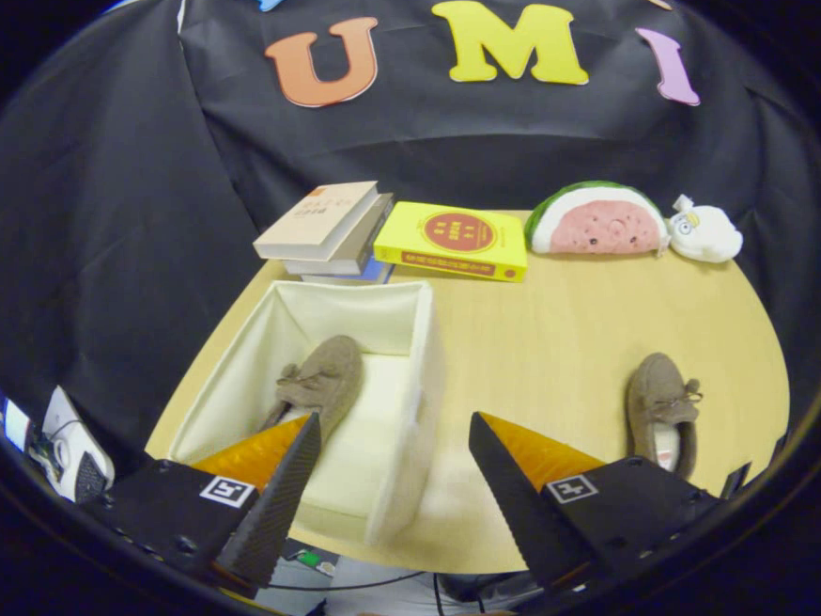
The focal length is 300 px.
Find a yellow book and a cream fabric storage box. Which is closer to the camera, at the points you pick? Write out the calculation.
Yellow book: pixel (453, 240), depth ≈ 51.7 cm
Cream fabric storage box: pixel (421, 383), depth ≈ 22.3 cm
Compare the depths: 22.3 < 51.7
Closer: cream fabric storage box
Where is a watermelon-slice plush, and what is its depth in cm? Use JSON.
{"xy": [595, 219], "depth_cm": 46.2}
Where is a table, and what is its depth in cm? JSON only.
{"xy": [554, 336], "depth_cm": 39.2}
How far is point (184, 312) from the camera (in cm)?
79.5
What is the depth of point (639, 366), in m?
0.285
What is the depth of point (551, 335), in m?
0.395
